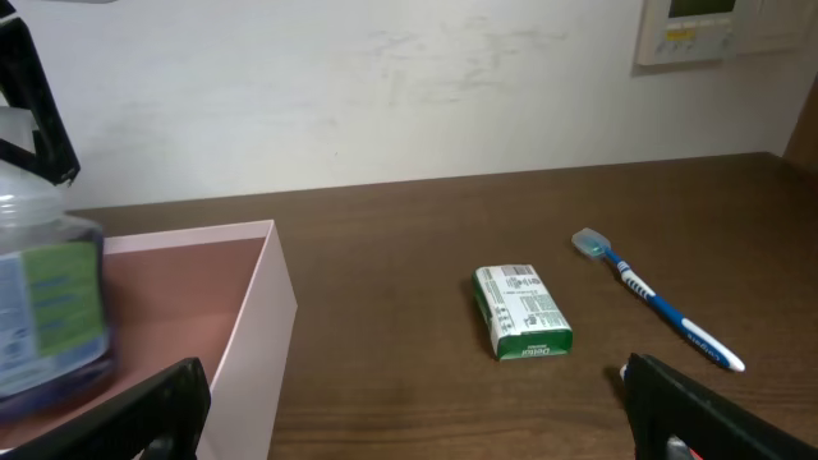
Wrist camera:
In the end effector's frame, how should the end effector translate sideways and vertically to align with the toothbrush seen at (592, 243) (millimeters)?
Right: 188 millimeters and down: 117 millimeters
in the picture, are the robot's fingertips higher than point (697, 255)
No
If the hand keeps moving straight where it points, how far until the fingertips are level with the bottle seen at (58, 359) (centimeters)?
11.8 centimeters
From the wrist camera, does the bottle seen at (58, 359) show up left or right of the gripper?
Left
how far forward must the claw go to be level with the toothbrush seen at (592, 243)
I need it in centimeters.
30.6 centimeters
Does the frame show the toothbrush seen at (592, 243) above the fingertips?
Yes
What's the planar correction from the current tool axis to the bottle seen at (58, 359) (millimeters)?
Left: 209 millimeters and down: 103 millimeters
